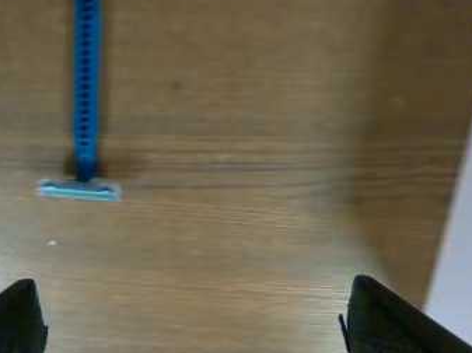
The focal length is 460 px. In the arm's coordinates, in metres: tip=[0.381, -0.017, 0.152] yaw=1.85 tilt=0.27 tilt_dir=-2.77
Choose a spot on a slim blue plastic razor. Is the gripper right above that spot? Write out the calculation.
Slim blue plastic razor: pixel (80, 188)
Going straight down, the gripper lands at: (204, 147)
Offset right in the image ≈ -0.068 m
Offset up in the image ≈ -0.024 m
Image right, in the arm's axes = (cos(yaw), sin(yaw)) = (cos(1.85), sin(1.85)) = (-0.276, 0.961)
Image up, in the arm's axes = (-sin(yaw), cos(yaw)) = (-0.961, -0.276)
Move = offset right × image right + offset up × image up = -0.068 × (-0.276, 0.961) + (-0.024) × (-0.961, -0.276) = (0.042, -0.059) m
Target = tip + move = (0.381, -0.017) + (0.042, -0.059) = (0.423, -0.076) m
Distance to move = √(0.042² + (-0.059)²) = 0.072 m
Lined up (within 0.02 m)? 0.072 ≥ 0.02, so no
